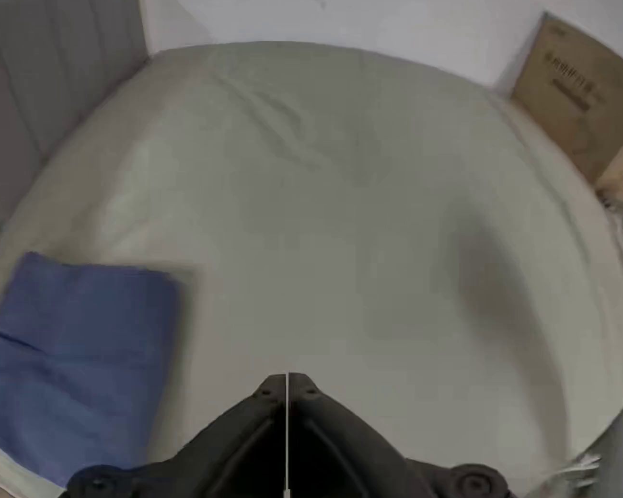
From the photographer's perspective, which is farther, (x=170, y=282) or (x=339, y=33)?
(x=339, y=33)

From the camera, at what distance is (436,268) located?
28.5 centimetres

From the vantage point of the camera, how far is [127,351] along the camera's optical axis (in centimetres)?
17.7

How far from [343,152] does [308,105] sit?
15.6 cm

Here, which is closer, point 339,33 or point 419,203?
point 419,203

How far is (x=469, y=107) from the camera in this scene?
63.3 centimetres

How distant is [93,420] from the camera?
0.453 feet

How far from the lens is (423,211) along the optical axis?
0.334 metres

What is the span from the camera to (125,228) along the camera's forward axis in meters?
0.259

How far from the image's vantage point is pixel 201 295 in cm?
22.9

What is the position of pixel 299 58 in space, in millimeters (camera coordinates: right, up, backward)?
(-20, 533, -646)

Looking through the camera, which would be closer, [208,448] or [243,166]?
[208,448]

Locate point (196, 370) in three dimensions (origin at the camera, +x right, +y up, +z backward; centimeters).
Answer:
(-9.1, -9.7, -19.0)

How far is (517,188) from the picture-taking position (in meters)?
0.426

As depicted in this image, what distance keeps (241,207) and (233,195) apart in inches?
0.87

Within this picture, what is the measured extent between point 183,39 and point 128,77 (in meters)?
0.291

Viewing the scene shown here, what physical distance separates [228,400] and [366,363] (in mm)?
117

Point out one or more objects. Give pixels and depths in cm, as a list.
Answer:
- blue shirt (68, 358): 15.8 cm
